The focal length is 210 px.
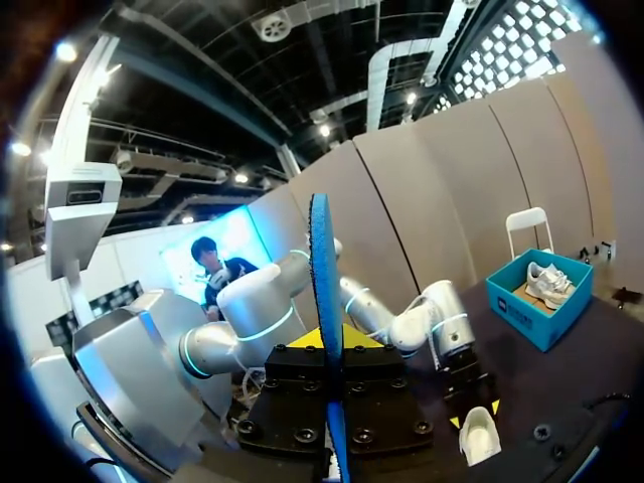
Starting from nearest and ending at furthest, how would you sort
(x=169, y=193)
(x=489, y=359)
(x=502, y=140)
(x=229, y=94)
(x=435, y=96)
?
(x=489, y=359) → (x=502, y=140) → (x=229, y=94) → (x=169, y=193) → (x=435, y=96)

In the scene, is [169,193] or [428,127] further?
[169,193]

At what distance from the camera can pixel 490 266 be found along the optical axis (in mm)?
1687

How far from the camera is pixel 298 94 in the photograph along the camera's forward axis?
3922 mm

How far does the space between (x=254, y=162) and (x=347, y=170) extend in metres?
4.57

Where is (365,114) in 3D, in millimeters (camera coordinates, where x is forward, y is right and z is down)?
(4973, 812, -3674)

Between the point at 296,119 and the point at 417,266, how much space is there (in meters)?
4.92

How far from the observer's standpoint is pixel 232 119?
3.32 metres

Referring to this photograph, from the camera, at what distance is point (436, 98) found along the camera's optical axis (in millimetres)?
4387

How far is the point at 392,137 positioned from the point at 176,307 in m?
1.82

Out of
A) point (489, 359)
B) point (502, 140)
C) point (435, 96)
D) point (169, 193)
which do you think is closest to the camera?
point (489, 359)

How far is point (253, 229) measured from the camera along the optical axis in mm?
1832

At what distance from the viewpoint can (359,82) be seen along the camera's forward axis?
3950 millimetres

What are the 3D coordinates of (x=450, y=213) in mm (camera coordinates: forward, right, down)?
(1696, 1026, -303)

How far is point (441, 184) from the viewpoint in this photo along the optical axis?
5.446ft

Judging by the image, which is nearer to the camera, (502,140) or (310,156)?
(502,140)

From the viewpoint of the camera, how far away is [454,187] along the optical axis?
1.64 meters

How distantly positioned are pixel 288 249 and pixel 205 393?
5.771 ft

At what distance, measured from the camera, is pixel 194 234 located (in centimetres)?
162.1

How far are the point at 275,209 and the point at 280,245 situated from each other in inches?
14.18

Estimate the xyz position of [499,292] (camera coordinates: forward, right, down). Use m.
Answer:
(0.576, 0.579, 0.159)

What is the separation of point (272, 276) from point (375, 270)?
1.53 metres

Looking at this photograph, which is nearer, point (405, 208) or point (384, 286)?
point (405, 208)
